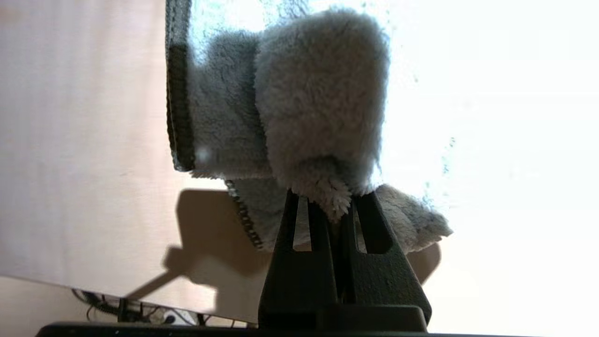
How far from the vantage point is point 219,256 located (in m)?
0.169

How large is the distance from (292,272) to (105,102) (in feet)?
0.424

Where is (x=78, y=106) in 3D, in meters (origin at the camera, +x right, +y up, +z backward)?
(-0.109, 0.032, -0.147)

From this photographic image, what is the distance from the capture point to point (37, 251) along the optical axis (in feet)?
0.553

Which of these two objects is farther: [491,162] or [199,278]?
[199,278]

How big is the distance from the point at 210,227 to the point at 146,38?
9.7 cm

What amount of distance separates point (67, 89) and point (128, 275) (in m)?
0.103

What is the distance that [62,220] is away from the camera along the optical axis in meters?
0.163

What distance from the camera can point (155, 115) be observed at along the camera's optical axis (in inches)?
5.83

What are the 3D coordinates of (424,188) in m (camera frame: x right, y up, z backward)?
(0.057, -0.008, -0.141)

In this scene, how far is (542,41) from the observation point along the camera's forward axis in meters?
0.138

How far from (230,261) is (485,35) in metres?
0.168

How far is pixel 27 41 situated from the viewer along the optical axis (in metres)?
0.140

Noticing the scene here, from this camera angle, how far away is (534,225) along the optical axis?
0.161 metres

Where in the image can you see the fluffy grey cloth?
(318, 93)

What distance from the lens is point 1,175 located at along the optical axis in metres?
0.156
